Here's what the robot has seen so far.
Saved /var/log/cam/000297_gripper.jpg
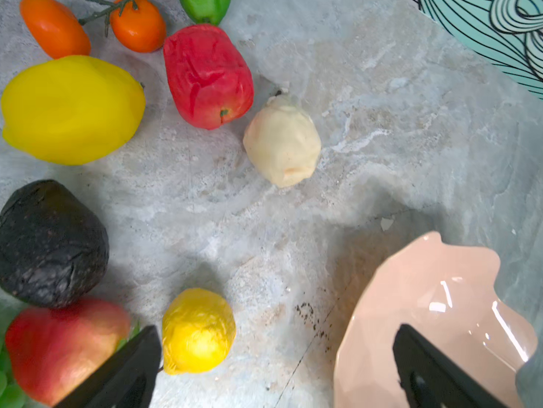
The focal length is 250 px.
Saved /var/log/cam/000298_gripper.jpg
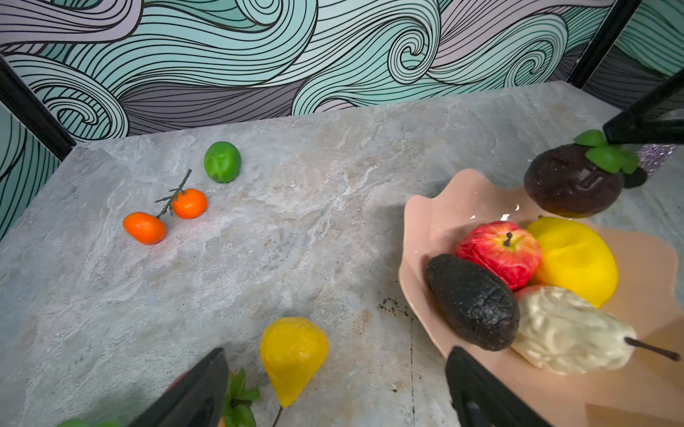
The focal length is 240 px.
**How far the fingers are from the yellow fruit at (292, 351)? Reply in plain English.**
Distance from the fingertips to the yellow fruit at (292, 351): 108 millimetres.

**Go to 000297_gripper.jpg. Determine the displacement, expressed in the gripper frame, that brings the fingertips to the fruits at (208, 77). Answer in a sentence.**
I can touch the fruits at (208, 77) with my fingertips by moving 49 millimetres left, 77 millimetres up and 140 millimetres forward.

